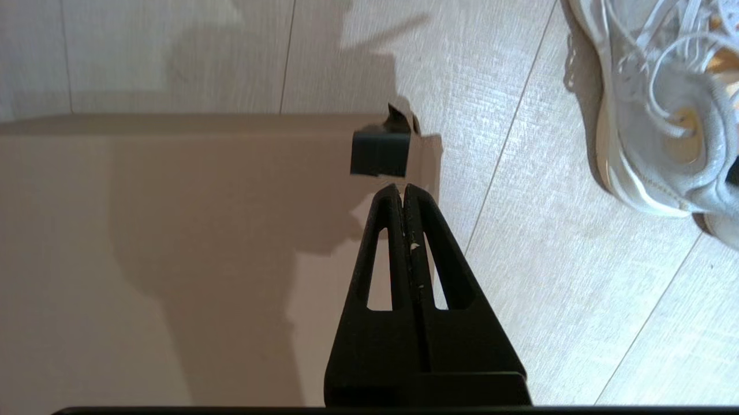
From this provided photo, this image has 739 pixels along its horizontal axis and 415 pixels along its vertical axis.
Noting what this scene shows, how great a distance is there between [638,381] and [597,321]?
0.090 m

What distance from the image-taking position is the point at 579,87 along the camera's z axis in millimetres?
303

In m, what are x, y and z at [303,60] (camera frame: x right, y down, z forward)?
(-0.058, -0.127, 0.318)

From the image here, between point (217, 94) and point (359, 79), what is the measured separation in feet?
0.433

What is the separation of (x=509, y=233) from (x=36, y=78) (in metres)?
0.462

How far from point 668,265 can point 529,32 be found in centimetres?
24.6

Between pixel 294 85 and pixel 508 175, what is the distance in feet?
0.668

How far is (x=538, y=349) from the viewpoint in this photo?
1.251ft

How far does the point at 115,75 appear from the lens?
336 millimetres

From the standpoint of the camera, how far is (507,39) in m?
0.302

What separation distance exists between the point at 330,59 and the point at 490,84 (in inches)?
5.40

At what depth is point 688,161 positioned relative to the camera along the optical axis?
24.6 cm

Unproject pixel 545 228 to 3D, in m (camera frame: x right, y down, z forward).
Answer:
(0.159, 0.018, 0.339)

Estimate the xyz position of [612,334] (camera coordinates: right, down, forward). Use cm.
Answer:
(24.1, 12.5, 36.7)

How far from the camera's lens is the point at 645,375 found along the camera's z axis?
0.379 m

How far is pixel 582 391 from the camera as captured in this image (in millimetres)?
394

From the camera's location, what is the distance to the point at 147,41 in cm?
32.5

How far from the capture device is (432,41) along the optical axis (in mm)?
310
